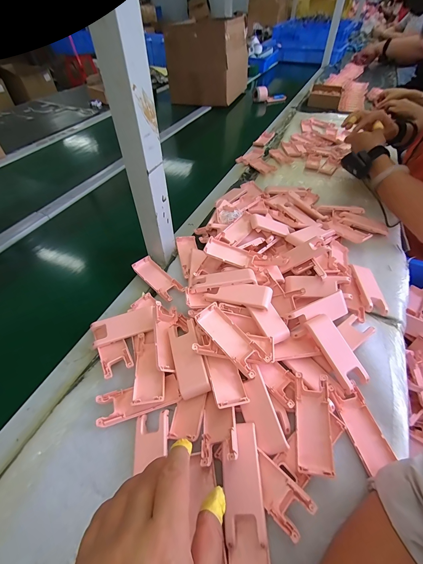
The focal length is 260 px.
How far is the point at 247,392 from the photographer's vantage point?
0.32 m

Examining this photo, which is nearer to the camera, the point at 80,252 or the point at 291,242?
the point at 291,242

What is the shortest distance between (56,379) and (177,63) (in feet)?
4.14

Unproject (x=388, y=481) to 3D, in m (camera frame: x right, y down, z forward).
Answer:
(0.164, 0.184, 0.242)

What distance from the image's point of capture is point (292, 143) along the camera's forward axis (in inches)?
33.79

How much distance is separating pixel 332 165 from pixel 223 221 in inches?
17.09

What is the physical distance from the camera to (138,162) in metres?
0.35

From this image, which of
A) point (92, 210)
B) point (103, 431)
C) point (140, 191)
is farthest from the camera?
point (92, 210)

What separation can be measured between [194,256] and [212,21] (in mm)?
1011

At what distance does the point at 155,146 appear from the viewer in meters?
0.36

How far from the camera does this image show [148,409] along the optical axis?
324mm

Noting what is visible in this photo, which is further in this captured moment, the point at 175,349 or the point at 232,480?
the point at 175,349

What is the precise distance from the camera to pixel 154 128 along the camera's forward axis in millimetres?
344

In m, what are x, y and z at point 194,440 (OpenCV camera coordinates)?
(-0.019, 0.177, 0.292)

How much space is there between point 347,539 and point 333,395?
135 mm

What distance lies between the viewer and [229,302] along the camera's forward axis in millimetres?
392

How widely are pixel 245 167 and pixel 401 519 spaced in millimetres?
774

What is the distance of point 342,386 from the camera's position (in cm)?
33.8

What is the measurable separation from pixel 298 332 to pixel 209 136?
3.924 feet

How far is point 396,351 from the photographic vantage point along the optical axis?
0.38 metres

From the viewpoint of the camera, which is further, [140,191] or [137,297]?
[137,297]

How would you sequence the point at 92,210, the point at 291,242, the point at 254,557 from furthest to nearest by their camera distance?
the point at 92,210 → the point at 291,242 → the point at 254,557

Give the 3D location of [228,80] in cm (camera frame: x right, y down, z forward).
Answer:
(7.3, -84.4, 109.7)
